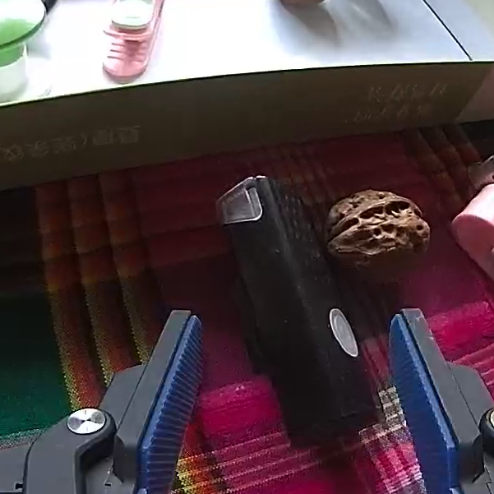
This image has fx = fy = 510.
A person faces the camera. To push the walnut toward the black remote, which way should they slide it, their left or right?

right

If you cut the picture in two and binned the half with the walnut, which half, right or left, did you bin?

right

